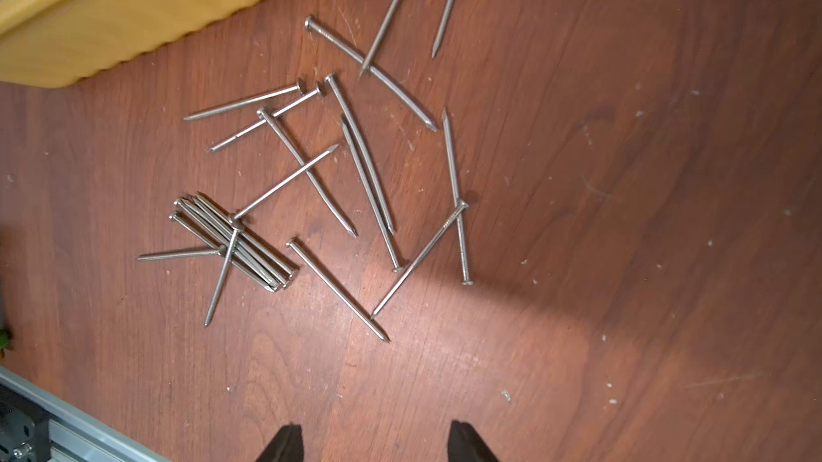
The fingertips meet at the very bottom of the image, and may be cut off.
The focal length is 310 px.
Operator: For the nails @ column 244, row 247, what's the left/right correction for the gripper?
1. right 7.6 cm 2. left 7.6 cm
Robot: 2.
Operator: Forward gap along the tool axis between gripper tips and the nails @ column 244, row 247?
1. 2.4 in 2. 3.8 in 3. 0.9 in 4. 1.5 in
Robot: 2.
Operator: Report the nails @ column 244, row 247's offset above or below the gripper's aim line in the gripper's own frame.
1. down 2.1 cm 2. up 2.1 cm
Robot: 2.
